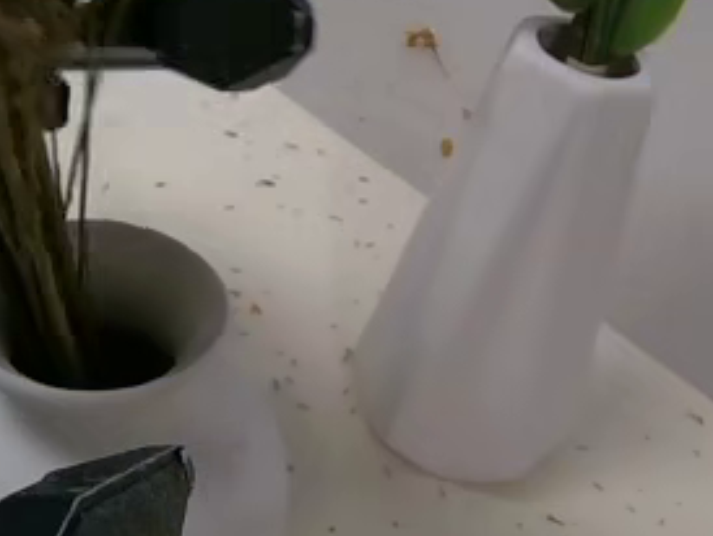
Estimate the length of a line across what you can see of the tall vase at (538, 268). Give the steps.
Physical size ≈ 5.9 cm
Endpoints: (425, 213), (605, 301)
Apparent size = √((605 - 425)² + (301 - 213)²) = 200 px
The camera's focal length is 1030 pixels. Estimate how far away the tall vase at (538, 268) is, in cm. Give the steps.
Depth = focal length × physical size / apparent size = 1030 × 5.9 / 200 = 30.4 cm
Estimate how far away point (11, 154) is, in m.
0.144
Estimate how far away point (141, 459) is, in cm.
10.1
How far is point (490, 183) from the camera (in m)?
0.282
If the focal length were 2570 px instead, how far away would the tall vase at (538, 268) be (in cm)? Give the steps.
Depth = focal length × physical size / apparent size = 2570 × 5.9 / 200 = 75.8 cm
